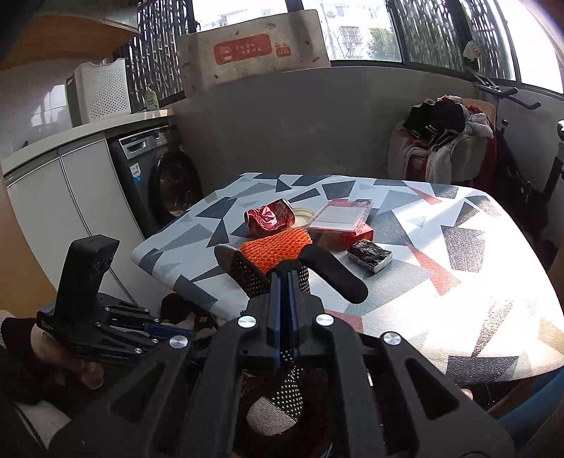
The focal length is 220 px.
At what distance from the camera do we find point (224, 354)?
6.1 centimetres

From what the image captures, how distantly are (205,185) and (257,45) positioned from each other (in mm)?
1044

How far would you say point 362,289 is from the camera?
152 mm

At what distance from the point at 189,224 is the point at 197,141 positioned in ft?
3.045

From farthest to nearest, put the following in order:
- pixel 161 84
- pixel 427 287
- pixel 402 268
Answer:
1. pixel 161 84
2. pixel 402 268
3. pixel 427 287

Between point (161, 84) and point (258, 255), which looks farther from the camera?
point (161, 84)

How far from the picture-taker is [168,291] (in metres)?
0.976

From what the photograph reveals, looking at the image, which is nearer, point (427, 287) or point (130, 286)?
point (427, 287)

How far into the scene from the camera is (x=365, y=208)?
424 millimetres

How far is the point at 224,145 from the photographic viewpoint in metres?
1.293

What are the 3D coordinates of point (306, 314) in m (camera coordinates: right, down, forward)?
(0.010, 0.037, 0.084)

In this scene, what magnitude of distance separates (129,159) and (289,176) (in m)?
0.696

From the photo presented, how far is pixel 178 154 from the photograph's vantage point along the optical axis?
1099 mm

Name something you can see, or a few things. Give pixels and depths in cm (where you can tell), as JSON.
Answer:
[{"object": "round pale lid", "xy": [303, 216]}, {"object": "washing machine", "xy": [166, 176], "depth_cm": 107.9}]

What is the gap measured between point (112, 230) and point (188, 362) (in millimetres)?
906

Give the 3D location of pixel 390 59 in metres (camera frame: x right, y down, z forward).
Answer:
(0.781, -1.202, 1.066)

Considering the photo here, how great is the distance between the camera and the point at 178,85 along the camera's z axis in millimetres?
1230

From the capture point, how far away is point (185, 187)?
121.9 centimetres
